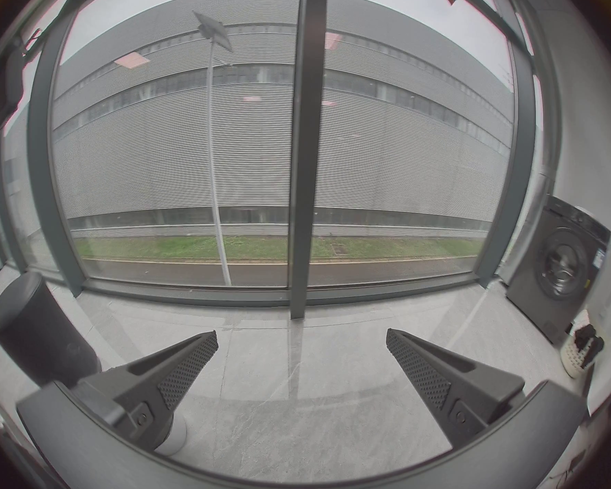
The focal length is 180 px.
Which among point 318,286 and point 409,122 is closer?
point 409,122

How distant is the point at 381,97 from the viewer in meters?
0.527

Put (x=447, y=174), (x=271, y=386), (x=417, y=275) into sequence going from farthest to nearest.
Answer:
(x=417, y=275)
(x=447, y=174)
(x=271, y=386)

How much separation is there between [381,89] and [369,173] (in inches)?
13.44

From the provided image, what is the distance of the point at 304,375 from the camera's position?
22.11 inches

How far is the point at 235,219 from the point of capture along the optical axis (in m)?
0.683

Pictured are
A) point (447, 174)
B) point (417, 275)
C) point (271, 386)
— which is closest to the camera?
point (271, 386)

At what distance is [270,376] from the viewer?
1.796 ft

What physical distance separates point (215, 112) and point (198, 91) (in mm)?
115

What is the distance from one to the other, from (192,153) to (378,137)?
28.04 inches

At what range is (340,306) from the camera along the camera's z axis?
2.928 ft

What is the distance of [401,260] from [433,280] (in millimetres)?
366

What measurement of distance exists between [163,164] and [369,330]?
112.3 cm

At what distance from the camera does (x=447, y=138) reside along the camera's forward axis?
0.626 meters

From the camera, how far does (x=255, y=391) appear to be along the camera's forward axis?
0.490 m

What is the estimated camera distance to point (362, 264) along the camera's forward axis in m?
0.898

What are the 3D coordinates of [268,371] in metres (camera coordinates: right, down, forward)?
(-0.133, 0.468, 0.563)

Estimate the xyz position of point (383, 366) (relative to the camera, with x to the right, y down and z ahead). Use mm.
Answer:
(311, 479, 591)

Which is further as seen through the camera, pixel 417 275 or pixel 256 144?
pixel 417 275

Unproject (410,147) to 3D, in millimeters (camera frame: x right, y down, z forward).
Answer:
(452, -410, 638)

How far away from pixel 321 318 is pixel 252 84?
1.004m

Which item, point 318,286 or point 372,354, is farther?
point 318,286

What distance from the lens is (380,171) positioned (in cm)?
67.7
